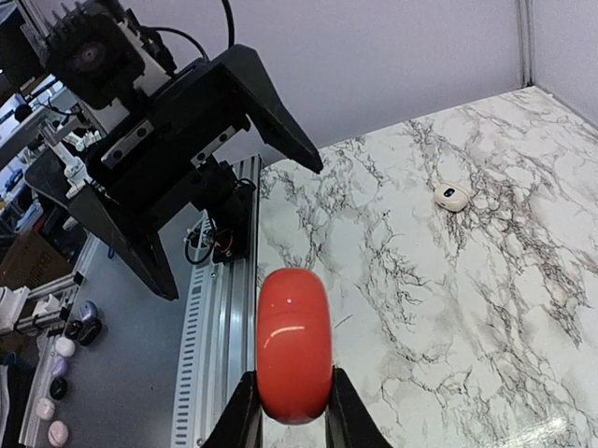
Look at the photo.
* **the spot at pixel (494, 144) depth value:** 0.50 metres
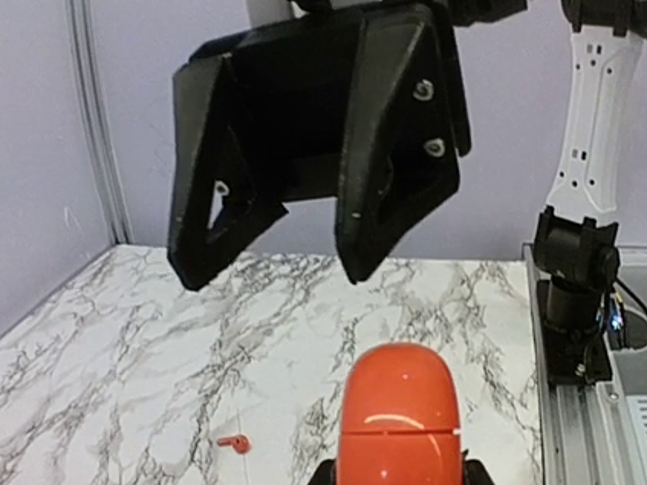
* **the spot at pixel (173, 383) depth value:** 0.55 metres
